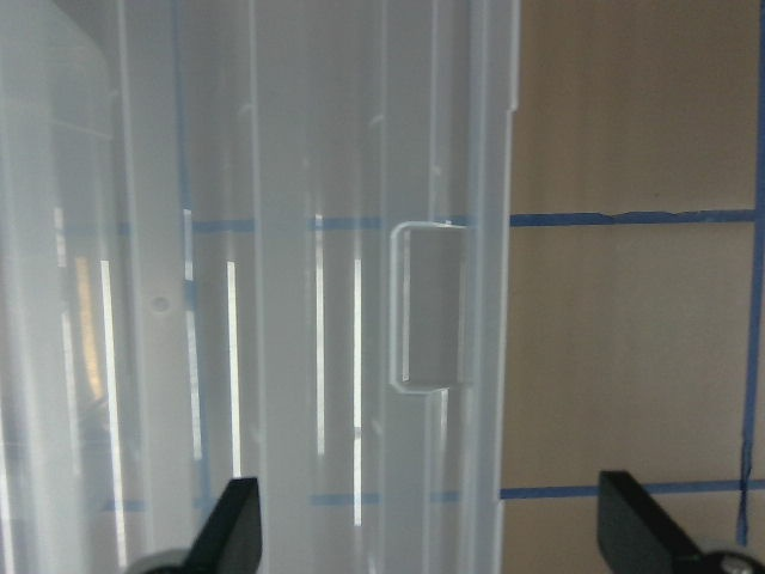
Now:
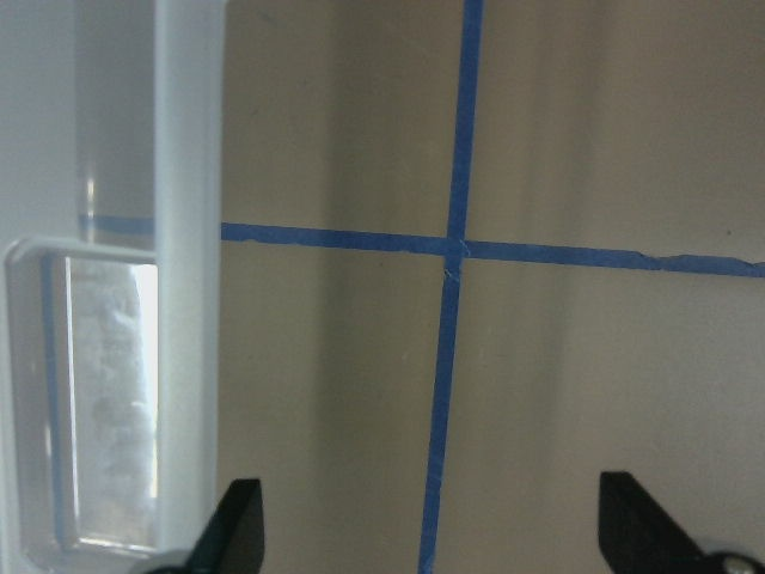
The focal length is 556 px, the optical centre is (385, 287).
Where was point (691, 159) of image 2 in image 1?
[626, 148]
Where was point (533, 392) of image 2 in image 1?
[540, 317]
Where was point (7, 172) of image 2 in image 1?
[163, 195]
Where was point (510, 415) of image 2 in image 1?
[526, 335]
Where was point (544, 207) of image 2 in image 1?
[534, 188]
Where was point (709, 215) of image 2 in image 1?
[643, 184]
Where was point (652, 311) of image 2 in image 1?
[613, 252]
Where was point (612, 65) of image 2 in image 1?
[569, 92]
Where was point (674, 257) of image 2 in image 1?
[623, 214]
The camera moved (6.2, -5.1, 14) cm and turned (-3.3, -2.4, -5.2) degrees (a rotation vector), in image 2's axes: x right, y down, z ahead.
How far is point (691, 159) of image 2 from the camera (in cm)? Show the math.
In image 1: (626, 148)
Lens distortion: small
With the camera's turn undone = (626, 148) rotated by (3.3, 2.4, 5.2) degrees = (672, 135)
Shift in y = 135 - 159 = -24 px
Pixels from centre = 135 - 287 = -152 px
Depth = (focal length * move down - pixels from centre * move ahead) / shift = (556 * (-5.1) - (-152) * 14) / (-24) = (-2835.6 - (-2128)) / (-24) = -707.6 / (-24) = 29.5 cm
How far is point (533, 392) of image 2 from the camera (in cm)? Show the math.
In image 1: (540, 317)
Lens distortion: small
With the camera's turn undone = (540, 317) rotated by (3.3, 2.4, 5.2) degrees = (563, 300)
Shift in y = 300 - 392 = -92 px
Pixels from centre = 300 - 287 = 13 px
Depth = (focal length * move down - pixels from centre * move ahead) / shift = (556 * (-5.1) - 13 * 14) / (-92) = (-2835.6 - 182) / (-92) = -3017.6 / (-92) = 32.8 cm
